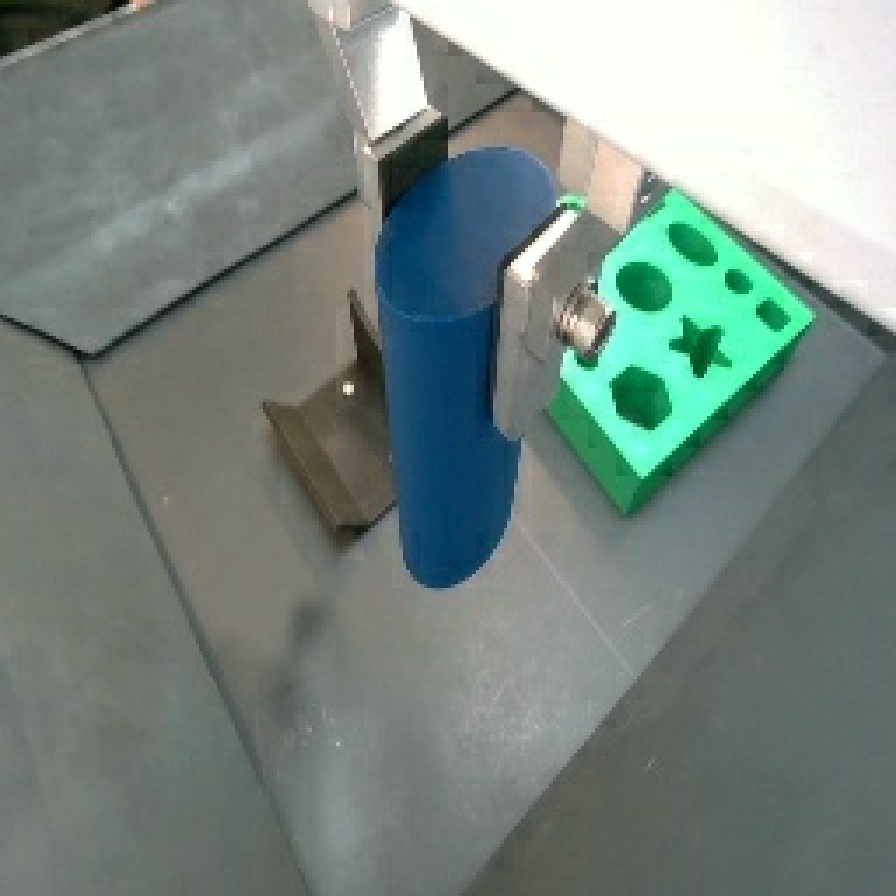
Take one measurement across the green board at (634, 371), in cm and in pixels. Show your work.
Actual size ≈ 23.3 cm
Endpoints: (569, 437), (749, 256)
Size in pixels = √((749 - 569)² + (437 - 256)²) = 255 px
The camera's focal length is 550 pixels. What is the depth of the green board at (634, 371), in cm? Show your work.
Depth = focal length · actual size / size in pixels = 550 · 23.3 / 255 = 50.3 cm
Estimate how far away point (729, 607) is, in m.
0.41
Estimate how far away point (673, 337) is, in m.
0.49
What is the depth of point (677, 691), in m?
0.38
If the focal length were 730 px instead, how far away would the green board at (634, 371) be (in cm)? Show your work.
Depth = focal length · actual size / size in pixels = 730 · 23.3 / 255 = 66.7 cm
